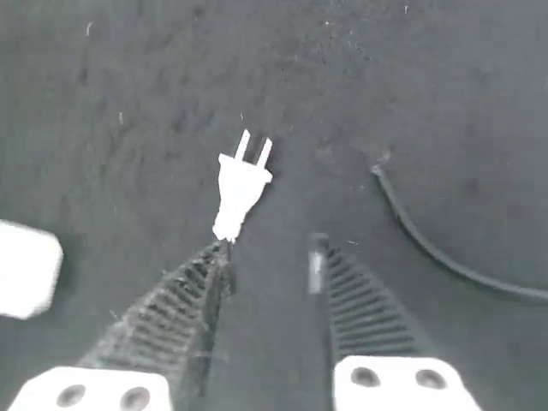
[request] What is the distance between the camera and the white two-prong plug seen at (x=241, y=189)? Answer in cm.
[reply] 19.4 cm
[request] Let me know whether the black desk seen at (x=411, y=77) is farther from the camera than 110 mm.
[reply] Yes
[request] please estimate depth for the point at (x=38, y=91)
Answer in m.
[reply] 0.187 m
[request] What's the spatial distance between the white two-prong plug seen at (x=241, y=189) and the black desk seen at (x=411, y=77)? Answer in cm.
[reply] 11.0 cm
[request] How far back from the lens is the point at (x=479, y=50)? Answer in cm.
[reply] 21.5 cm
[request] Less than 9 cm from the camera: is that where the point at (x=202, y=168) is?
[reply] No
